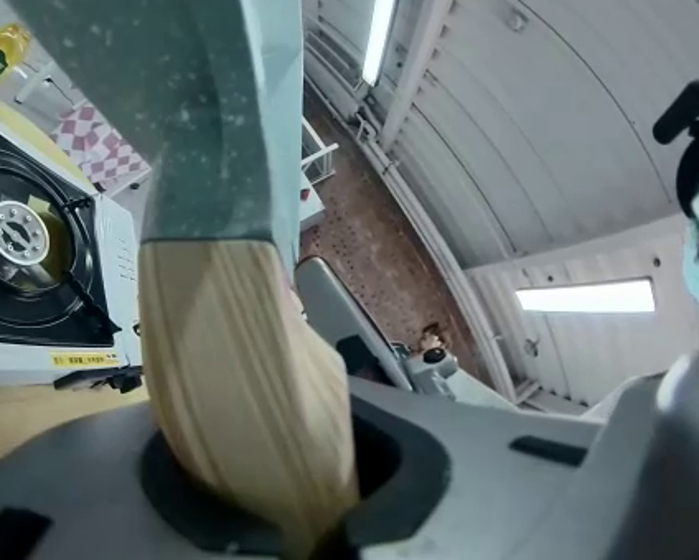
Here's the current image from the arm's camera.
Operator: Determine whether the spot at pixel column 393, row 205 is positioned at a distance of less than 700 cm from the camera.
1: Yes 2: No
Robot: 1
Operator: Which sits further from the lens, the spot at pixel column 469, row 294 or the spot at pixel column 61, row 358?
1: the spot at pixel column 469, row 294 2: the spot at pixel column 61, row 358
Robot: 1
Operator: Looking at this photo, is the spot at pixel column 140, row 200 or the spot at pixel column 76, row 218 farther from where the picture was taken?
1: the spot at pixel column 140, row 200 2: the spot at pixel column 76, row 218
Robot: 1
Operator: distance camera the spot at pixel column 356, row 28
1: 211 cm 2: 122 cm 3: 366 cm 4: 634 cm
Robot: 1
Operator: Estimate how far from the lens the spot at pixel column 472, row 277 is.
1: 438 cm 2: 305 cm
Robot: 2
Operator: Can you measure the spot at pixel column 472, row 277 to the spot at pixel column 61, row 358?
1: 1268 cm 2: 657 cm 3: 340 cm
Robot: 3
